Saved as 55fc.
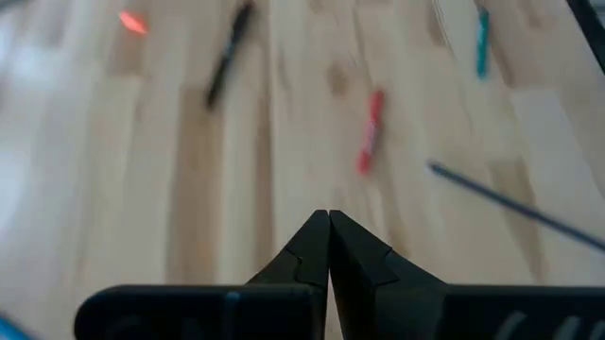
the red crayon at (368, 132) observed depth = 0.28 meters.
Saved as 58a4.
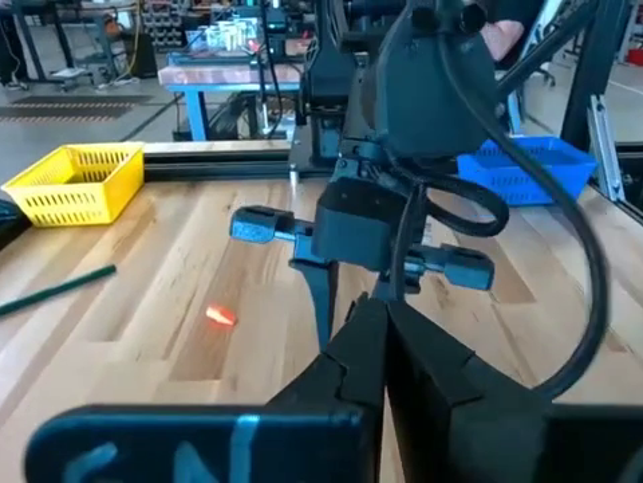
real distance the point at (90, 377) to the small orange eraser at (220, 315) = 0.10 meters.
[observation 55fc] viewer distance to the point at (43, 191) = 0.26 meters.
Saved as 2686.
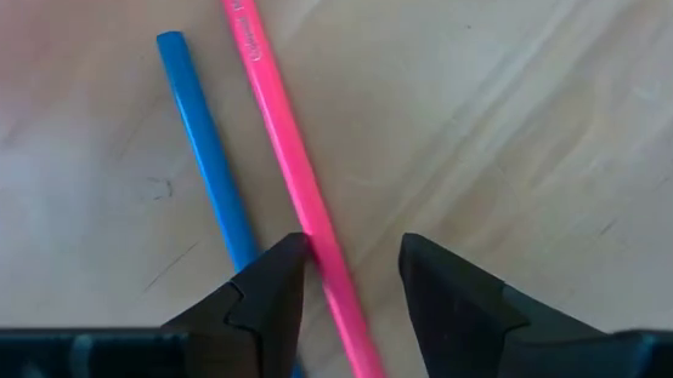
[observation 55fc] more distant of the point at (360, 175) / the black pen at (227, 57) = The black pen at (227, 57).
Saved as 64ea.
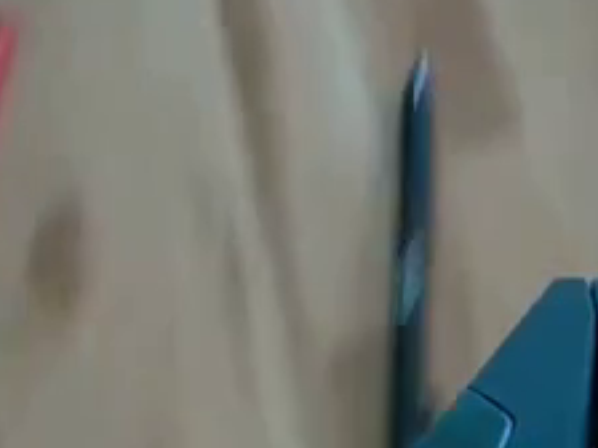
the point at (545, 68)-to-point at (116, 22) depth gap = 0.06 meters.
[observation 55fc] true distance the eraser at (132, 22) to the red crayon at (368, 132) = 0.28 meters.
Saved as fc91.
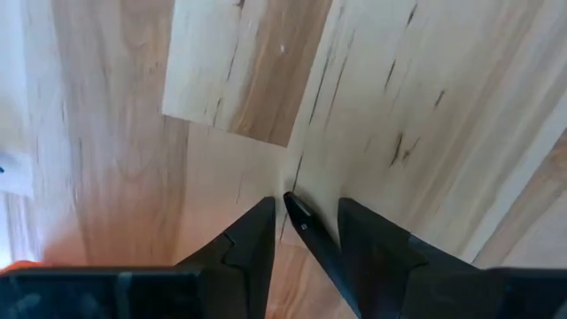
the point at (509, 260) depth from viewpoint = 0.12 meters.
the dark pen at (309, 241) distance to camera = 0.11 meters.
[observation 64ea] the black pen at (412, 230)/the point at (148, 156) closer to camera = The black pen at (412, 230).
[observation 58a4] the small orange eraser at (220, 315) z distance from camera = 0.37 meters.
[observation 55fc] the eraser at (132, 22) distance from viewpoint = 0.33 meters.
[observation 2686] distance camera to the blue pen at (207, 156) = 0.11 meters.
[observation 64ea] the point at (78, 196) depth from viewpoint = 0.30 meters.
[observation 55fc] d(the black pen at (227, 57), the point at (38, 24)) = 0.22 meters.
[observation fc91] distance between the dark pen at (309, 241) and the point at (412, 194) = 0.04 meters.
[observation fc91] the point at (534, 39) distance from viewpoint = 0.08 meters.
